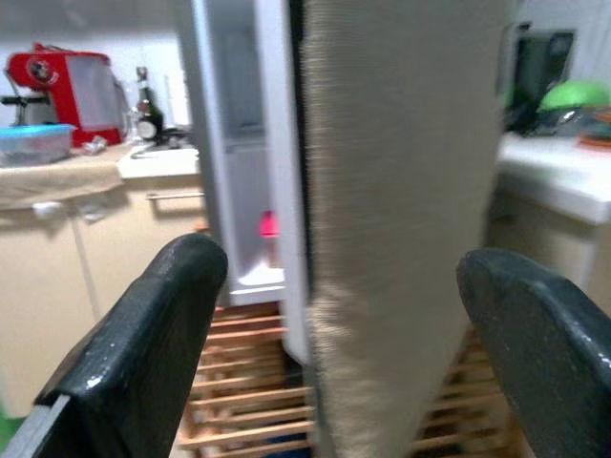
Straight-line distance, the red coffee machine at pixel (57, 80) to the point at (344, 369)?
Around 1.191m.
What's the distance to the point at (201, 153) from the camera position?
Around 0.487m.
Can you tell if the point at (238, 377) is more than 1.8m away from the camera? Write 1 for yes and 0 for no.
0
